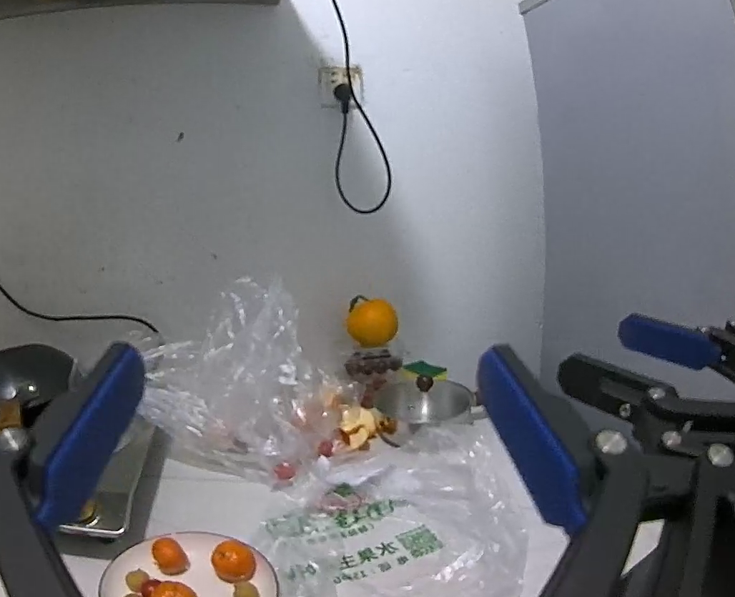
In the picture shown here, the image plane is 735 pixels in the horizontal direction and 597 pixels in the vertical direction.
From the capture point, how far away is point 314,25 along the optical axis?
0.79 metres

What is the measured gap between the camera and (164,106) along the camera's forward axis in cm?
71.8

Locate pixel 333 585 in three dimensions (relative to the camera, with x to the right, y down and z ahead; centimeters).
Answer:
(-2.3, 30.5, 39.0)

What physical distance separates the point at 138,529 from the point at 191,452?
0.21m

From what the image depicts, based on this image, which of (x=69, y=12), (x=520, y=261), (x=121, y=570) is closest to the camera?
(x=121, y=570)

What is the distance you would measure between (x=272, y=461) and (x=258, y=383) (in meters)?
0.12

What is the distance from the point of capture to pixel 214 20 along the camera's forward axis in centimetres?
71.6

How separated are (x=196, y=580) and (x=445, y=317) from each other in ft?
2.55

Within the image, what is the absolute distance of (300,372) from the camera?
2.094ft

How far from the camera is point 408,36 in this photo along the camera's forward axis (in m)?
0.87

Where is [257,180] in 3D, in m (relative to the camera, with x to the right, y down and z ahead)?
(-0.214, -0.228, 0.810)

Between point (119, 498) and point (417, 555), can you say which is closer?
point (119, 498)

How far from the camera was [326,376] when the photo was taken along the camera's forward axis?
0.75 meters

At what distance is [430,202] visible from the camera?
37.52 inches

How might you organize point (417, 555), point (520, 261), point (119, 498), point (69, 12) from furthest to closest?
point (520, 261), point (69, 12), point (417, 555), point (119, 498)

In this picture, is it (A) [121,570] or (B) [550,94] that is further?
(B) [550,94]

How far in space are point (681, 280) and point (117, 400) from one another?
72.5cm

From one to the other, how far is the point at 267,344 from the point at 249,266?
286mm

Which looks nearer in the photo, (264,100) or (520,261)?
(264,100)

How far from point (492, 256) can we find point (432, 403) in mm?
458

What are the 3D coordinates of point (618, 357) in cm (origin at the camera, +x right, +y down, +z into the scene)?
(45.2, 12.1, 69.3)

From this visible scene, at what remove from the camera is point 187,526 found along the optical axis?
18.26 inches

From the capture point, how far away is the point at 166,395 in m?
0.61
